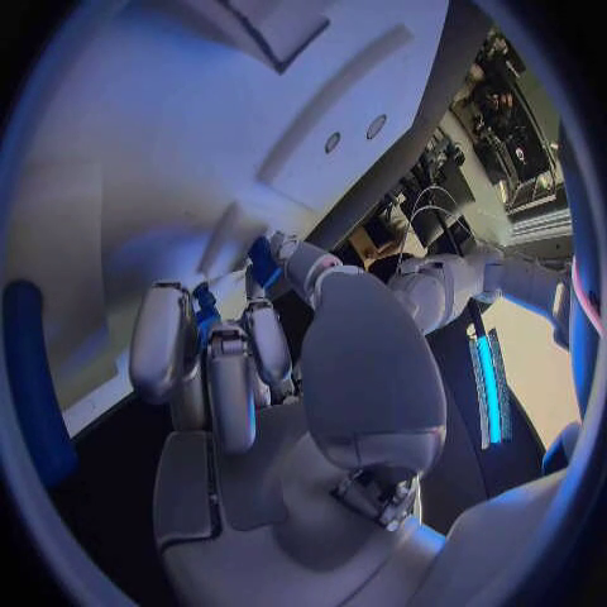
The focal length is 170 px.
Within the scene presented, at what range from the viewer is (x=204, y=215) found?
0.242 feet

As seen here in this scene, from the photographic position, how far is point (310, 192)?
0.13 meters

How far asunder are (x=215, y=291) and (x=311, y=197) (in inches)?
4.52

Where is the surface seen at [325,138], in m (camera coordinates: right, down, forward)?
(0.017, -0.081, 0.085)

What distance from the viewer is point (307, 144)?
0.268 feet

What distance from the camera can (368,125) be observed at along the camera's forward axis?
9.6cm

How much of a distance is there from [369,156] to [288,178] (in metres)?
0.11

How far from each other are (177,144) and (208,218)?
3.9 centimetres

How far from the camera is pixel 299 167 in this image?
0.10m

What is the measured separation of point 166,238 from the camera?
0.06m

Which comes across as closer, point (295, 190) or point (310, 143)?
point (310, 143)

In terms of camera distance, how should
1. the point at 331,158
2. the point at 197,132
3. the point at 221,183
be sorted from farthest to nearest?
the point at 331,158 → the point at 221,183 → the point at 197,132

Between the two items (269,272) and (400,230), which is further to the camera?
(400,230)

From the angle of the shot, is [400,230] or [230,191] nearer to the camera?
[230,191]

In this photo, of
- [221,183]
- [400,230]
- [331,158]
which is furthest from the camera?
[400,230]

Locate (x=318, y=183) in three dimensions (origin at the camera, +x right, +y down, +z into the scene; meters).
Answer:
(0.016, -0.080, 0.129)

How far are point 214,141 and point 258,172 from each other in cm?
3.2

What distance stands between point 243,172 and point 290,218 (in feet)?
0.25

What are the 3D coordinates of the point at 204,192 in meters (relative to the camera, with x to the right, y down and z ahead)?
(-0.043, -0.040, 0.064)

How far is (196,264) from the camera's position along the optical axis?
0.10m

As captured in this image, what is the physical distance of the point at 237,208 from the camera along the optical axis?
0.09 metres

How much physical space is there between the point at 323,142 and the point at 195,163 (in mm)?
75

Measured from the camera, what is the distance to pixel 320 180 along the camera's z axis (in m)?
0.13
